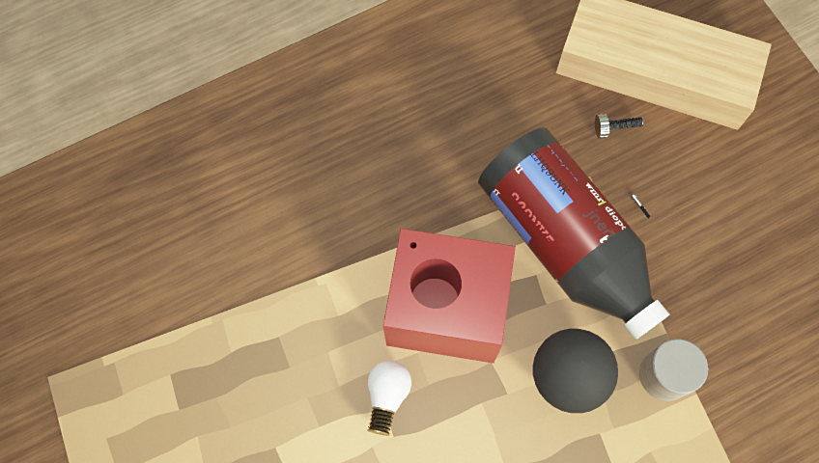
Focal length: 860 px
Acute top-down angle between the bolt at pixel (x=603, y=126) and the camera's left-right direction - 7 degrees
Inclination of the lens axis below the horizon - 72 degrees
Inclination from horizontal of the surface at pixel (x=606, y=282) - 42 degrees
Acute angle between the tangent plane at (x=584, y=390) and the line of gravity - 54 degrees
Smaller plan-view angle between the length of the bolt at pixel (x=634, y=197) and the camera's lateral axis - 58 degrees
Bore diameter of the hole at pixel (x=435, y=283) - 3.5 cm
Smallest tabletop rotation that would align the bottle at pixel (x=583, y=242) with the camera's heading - 34 degrees
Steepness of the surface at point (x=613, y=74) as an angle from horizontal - 90 degrees
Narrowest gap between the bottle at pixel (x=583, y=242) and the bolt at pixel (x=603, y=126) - 4.5 cm
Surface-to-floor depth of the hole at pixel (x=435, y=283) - 5.1 cm
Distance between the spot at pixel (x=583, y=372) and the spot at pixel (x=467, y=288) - 9.5 cm
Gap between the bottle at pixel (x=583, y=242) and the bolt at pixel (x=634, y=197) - 3.9 cm
